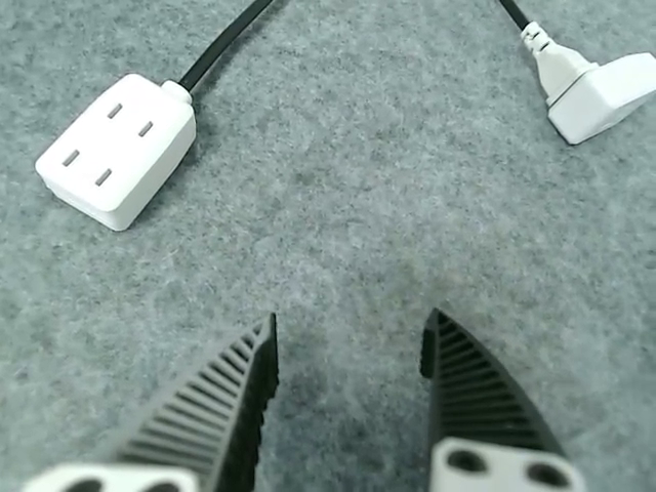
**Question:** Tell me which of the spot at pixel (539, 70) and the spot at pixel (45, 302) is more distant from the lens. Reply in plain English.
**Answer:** Comparing how far the spot at pixel (539, 70) and the spot at pixel (45, 302) are from the camera, the farther is the spot at pixel (539, 70).

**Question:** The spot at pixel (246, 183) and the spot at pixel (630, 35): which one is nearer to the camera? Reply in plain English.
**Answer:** Of the spot at pixel (630, 35) and the spot at pixel (246, 183), the one nearer the lens is the spot at pixel (246, 183).

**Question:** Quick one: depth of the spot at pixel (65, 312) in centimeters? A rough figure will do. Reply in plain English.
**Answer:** The picture puts the spot at pixel (65, 312) at a depth of 14 centimetres.

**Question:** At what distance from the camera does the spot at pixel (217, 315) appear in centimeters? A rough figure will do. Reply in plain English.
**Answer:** The picture puts the spot at pixel (217, 315) at a depth of 15 centimetres.

